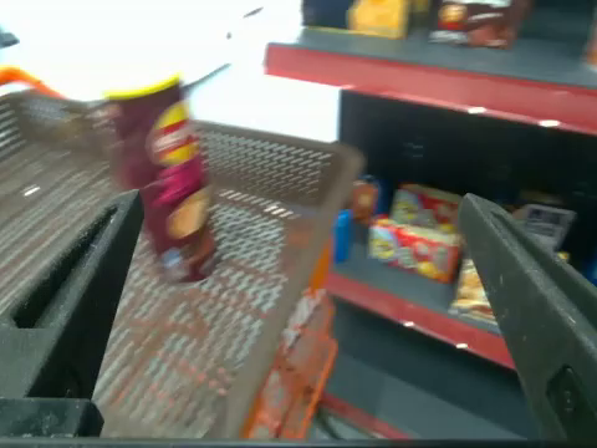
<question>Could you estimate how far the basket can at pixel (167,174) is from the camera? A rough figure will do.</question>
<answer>12 inches</answer>
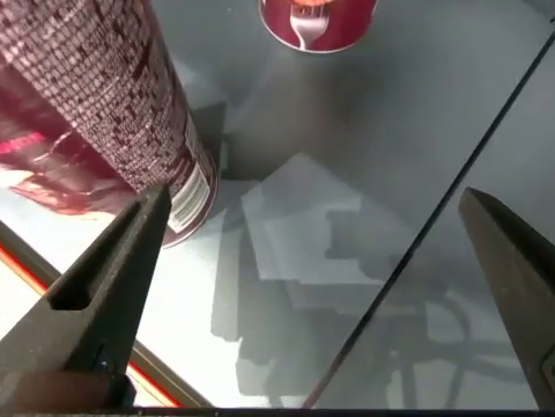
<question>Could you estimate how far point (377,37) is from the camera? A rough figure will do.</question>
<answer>9 inches</answer>
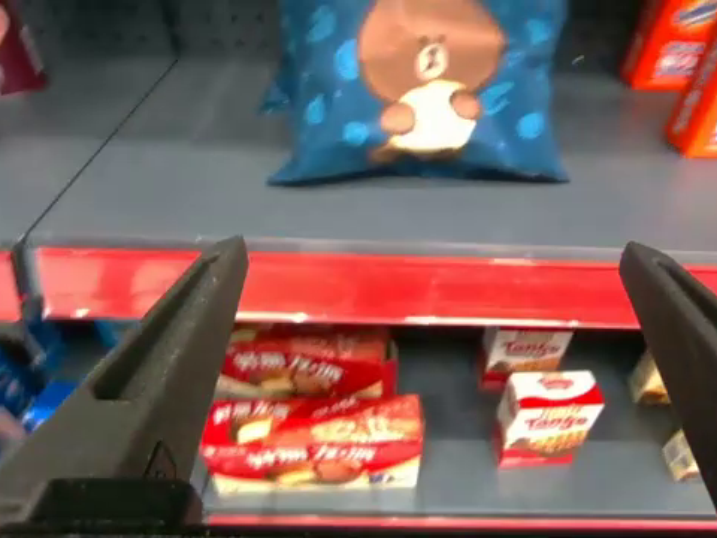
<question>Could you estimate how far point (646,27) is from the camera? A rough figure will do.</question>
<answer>17 inches</answer>
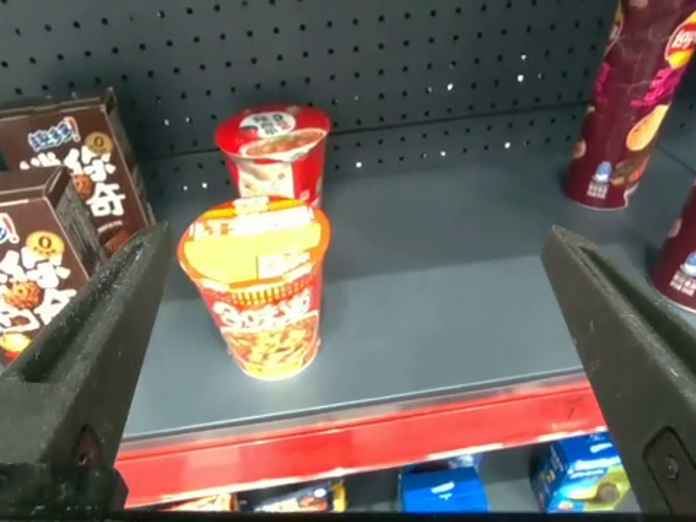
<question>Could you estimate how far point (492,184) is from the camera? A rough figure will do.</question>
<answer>20 inches</answer>
